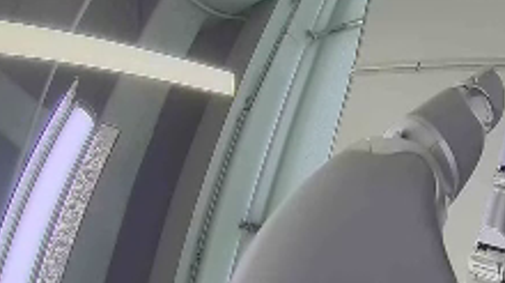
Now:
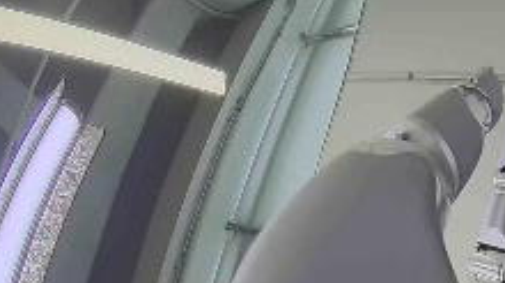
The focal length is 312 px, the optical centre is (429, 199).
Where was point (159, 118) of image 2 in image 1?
[170, 121]
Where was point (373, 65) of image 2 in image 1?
[380, 57]
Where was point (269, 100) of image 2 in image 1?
[278, 97]
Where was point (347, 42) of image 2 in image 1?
[354, 35]
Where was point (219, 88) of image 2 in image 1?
[227, 88]
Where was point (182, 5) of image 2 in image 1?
[188, 9]
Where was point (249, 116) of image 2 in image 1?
[258, 114]
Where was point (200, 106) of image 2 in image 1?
[210, 107]
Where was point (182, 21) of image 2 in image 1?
[188, 25]
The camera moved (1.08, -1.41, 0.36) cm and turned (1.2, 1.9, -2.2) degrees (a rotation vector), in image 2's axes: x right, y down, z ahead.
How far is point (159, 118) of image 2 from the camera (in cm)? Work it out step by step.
Same point in image 1: (170, 121)
Lens distortion: too large to triangulate
Depth by eye ≈ 130.0 cm
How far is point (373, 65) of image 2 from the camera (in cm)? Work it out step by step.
Same point in image 1: (380, 57)
Lens distortion: too large to triangulate
Depth by eye ≈ 141.2 cm
